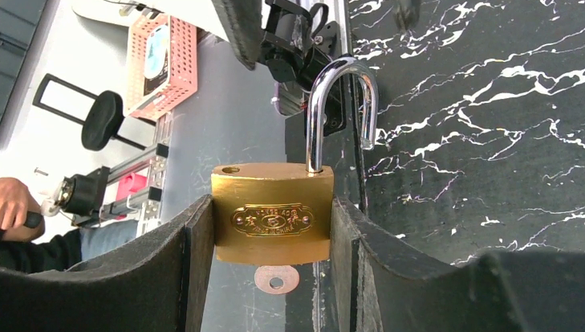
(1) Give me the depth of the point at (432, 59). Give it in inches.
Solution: ~16.9 inches
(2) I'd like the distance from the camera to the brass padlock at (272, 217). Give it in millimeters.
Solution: ~137 millimeters
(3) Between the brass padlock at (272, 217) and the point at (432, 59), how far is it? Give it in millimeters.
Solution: ~376 millimeters
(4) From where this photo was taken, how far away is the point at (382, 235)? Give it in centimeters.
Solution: ~9.7 centimeters
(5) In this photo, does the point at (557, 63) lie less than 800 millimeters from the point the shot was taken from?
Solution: yes
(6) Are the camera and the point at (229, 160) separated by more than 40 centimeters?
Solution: yes
